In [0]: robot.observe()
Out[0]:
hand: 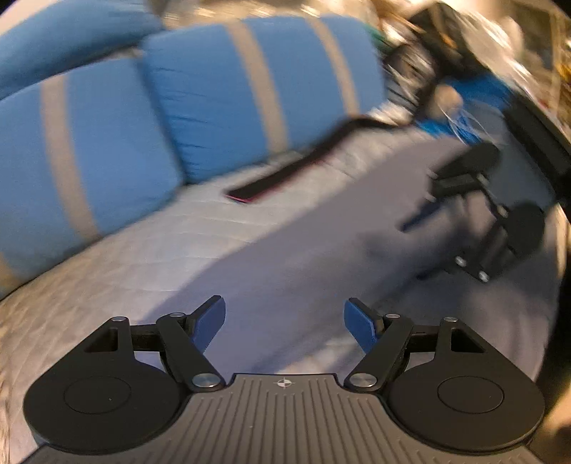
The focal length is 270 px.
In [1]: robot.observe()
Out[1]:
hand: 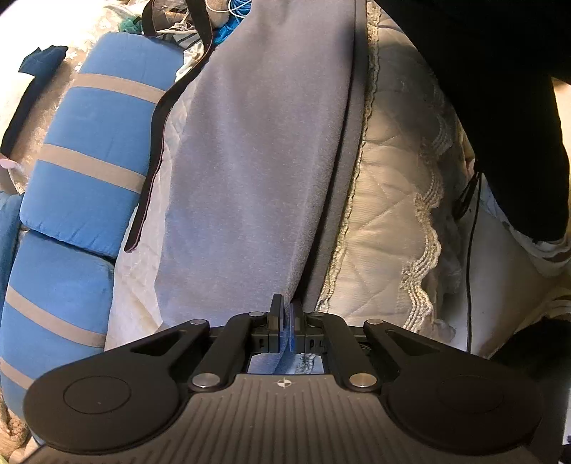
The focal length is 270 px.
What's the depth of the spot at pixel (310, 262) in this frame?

15.9 cm

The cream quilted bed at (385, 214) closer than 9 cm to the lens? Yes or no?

no

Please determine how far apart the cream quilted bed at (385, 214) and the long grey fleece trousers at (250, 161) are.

10.5 cm

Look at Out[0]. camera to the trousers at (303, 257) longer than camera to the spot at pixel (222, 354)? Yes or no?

yes

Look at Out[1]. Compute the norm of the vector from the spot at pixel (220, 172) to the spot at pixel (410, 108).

16.3 cm

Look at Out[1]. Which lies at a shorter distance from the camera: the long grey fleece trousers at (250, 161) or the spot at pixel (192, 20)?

the long grey fleece trousers at (250, 161)

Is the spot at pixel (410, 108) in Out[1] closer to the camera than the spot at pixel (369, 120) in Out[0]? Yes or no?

yes

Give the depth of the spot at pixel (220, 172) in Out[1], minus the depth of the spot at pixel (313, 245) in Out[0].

-10.9 cm

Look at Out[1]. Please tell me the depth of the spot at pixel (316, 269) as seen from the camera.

15.9 cm

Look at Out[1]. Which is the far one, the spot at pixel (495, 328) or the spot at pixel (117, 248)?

the spot at pixel (117, 248)

